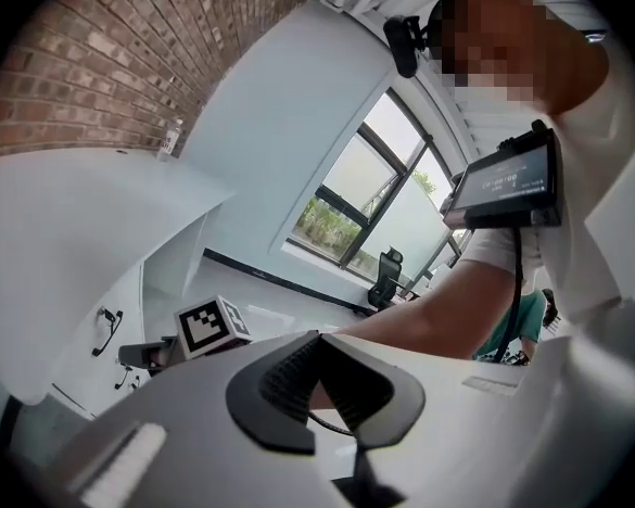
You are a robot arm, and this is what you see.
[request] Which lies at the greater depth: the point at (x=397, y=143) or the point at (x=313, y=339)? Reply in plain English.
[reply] Of the point at (x=397, y=143) and the point at (x=313, y=339), the one farther from the camera is the point at (x=397, y=143).
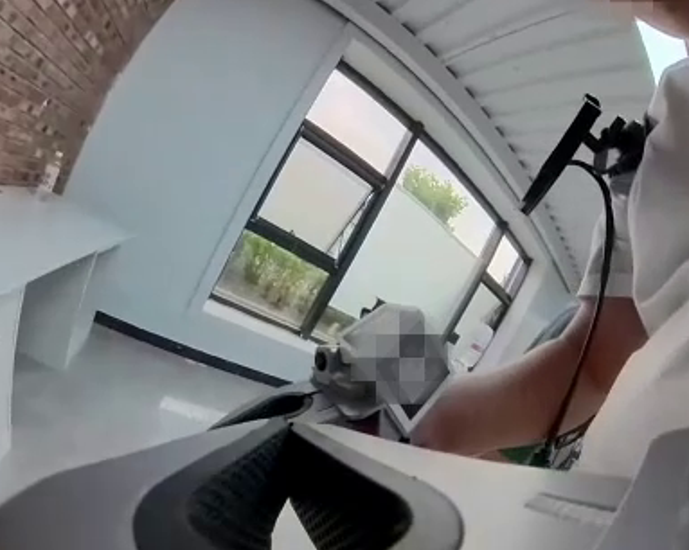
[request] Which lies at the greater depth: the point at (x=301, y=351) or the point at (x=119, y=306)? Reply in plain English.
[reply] Of the point at (x=301, y=351) and the point at (x=119, y=306), the one farther from the camera is the point at (x=301, y=351).
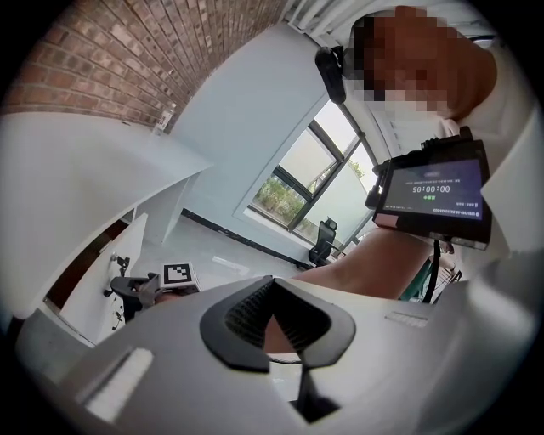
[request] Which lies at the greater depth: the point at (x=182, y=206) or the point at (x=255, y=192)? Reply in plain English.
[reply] Of the point at (x=182, y=206) and the point at (x=255, y=192), the one farther from the camera is the point at (x=255, y=192).
